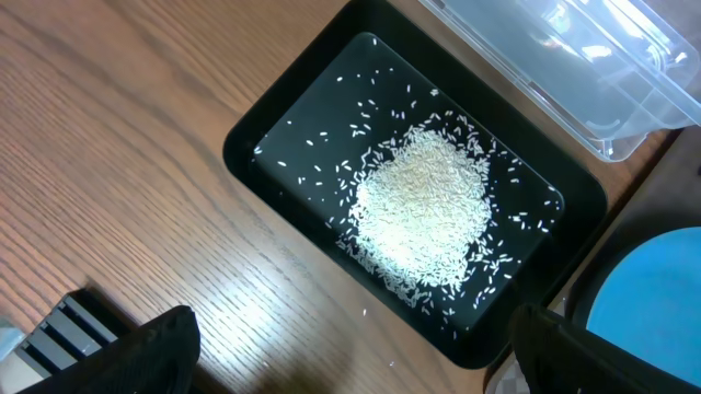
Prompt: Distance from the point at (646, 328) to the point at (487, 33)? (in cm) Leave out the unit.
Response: 30.1

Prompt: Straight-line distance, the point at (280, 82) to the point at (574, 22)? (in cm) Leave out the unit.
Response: 21.8

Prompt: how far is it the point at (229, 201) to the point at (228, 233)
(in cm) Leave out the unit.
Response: 2.7

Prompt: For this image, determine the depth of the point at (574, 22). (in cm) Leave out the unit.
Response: 24.8

